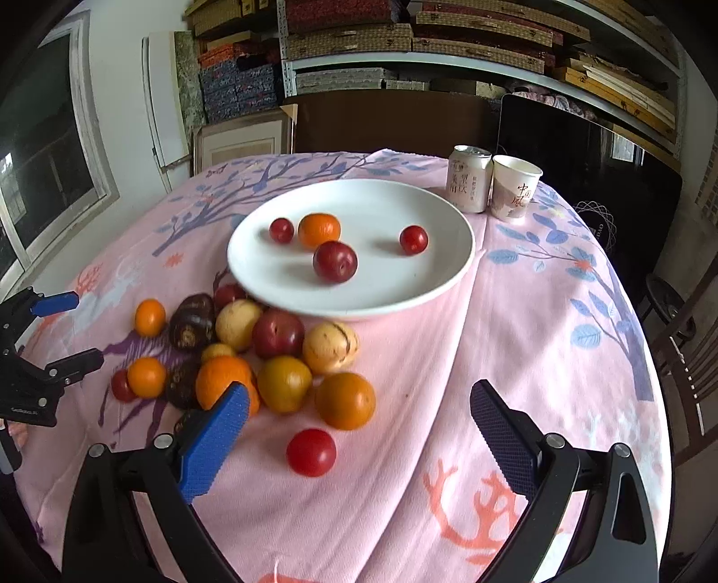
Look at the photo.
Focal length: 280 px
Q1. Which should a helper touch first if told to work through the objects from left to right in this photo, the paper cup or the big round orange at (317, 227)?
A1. The big round orange.

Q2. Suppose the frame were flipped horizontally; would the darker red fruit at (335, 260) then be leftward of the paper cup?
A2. No.

